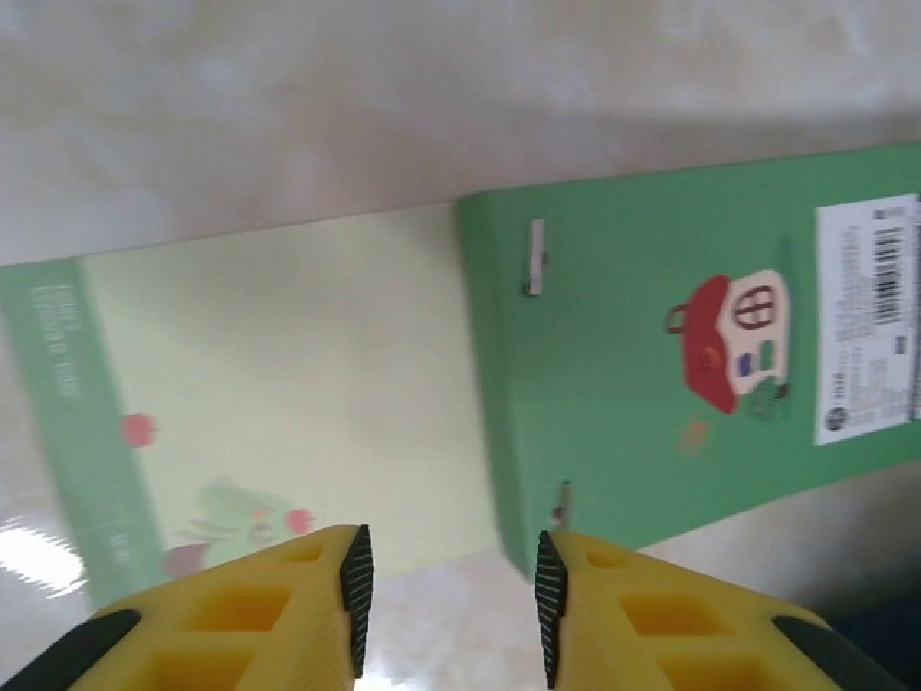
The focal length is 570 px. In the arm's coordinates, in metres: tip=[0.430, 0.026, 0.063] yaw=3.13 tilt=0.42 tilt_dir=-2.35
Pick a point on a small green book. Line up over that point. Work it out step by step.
Small green book: at (646, 360)
Where the gripper would land: (398, 461)
Error right in the image ≈ 0.055 m
Error up in the image ≈ 0.026 m
Image right, in the arm's axes = (cos(yaw), sin(yaw)) = (cos(3.13), sin(3.13)) = (-1.000, 0.012)
Image up, in the arm's axes = (-sin(yaw), cos(yaw)) = (-0.012, -1.000)
Move = error right × image right + error up × image up = 0.055 × (-1.000, 0.012) + 0.026 × (-0.012, -1.000) = (-0.055, -0.025) m
Target = tip + move = (0.430, 0.026) + (-0.055, -0.025) = (0.375, 0.001) m
Length of the move = √((-0.055)² + (-0.025)²) = 0.060 m
Lined up to begin with (within 0.02 m)? 0.060 ≥ 0.02, so no
